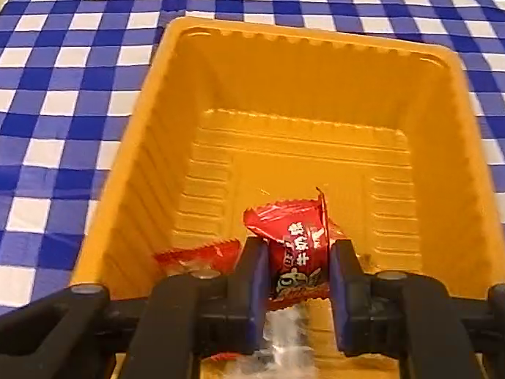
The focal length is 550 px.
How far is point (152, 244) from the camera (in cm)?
30.3
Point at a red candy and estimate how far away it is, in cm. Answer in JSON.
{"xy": [295, 249], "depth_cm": 14.8}
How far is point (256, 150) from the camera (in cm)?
39.5
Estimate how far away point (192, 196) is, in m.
0.36
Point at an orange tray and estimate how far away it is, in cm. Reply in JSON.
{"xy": [433, 64], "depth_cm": 39.5}
